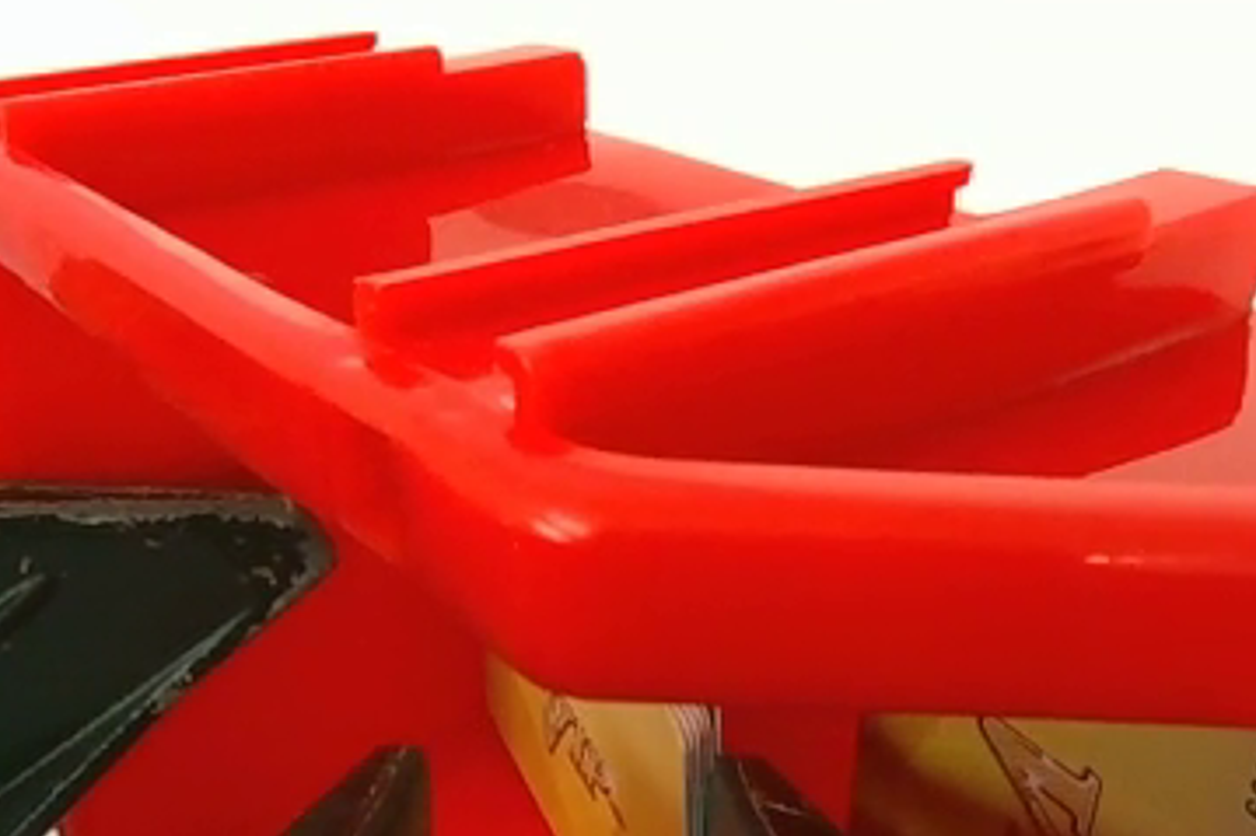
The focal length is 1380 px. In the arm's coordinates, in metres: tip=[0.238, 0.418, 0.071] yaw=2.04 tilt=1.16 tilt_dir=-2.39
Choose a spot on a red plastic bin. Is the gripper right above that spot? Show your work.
Red plastic bin: at (641, 424)
Spot straight below the gripper: (821, 822)
Gap right in the image ≈ 0.042 m (measured in the arm's xy plane; from this camera angle, the point appears left of the landing spot)
Gap up in the image ≈ 0.016 m
Image right, in the arm's axes = (cos(yaw), sin(yaw)) = (cos(2.04), sin(2.04)) = (-0.452, 0.892)
Image up, in the arm's axes = (-sin(yaw), cos(yaw)) = (-0.892, -0.452)
Move = gap right · image right + gap up · image up = 0.042 · (-0.452, 0.892) + 0.016 · (-0.892, -0.452) = (-0.033, 0.030) m
Goal = tip + move = (0.238, 0.418) + (-0.033, 0.030) = (0.205, 0.448) m
Length of the move = √((-0.033)² + 0.030²) = 0.045 m
Lined up (within 0.02 m)? 0.045 ≥ 0.02, so no
